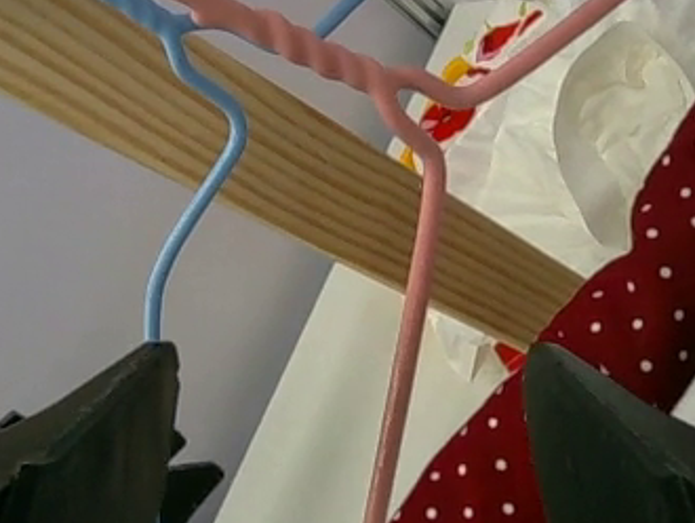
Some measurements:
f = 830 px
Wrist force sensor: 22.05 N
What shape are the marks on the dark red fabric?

Small round dots

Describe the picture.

A pink and a blue hanger hang near a wooden bar, with dark red dotted fabric, white material and dark gripper fingers also in view.

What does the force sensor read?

22.05 N

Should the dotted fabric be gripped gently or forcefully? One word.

Gently

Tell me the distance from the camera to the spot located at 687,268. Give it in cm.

About 22.6 cm

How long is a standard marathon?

A standard marathon is about 42.2 kilometres long.

